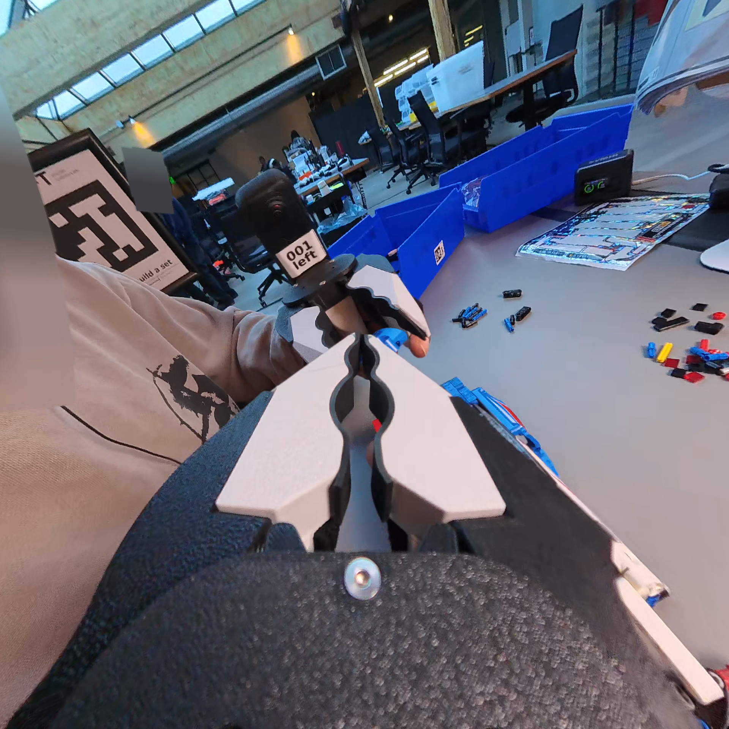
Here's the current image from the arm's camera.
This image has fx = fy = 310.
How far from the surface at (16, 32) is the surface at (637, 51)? 23.5 ft
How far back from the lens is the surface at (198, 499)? 0.2 ft
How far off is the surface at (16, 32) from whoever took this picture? 11.4 ft
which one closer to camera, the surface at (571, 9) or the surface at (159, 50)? The surface at (571, 9)
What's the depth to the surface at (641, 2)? 11.0 ft
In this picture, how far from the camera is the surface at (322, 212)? 12.0 ft
